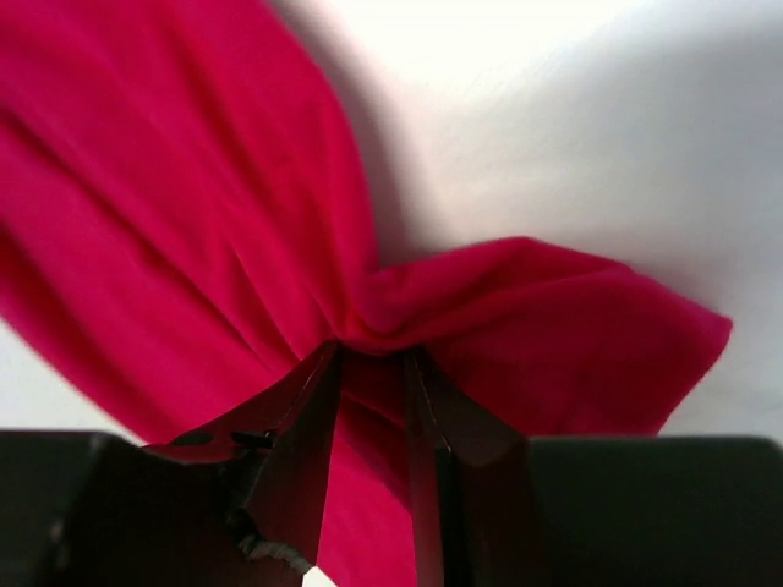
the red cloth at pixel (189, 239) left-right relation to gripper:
left
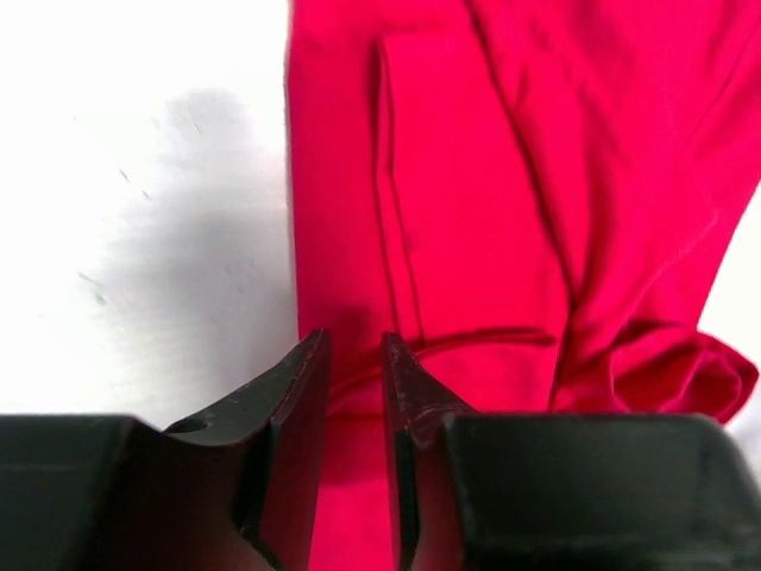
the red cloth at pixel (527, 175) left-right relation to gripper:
right
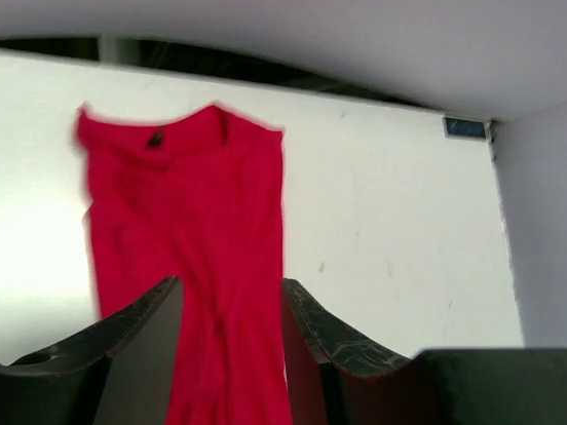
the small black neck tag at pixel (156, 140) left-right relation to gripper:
left
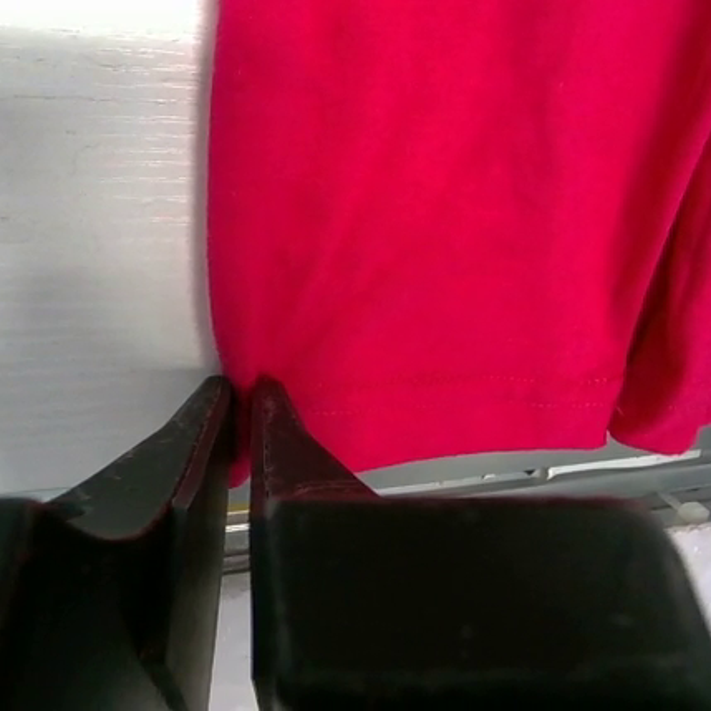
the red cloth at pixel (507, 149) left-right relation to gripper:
right
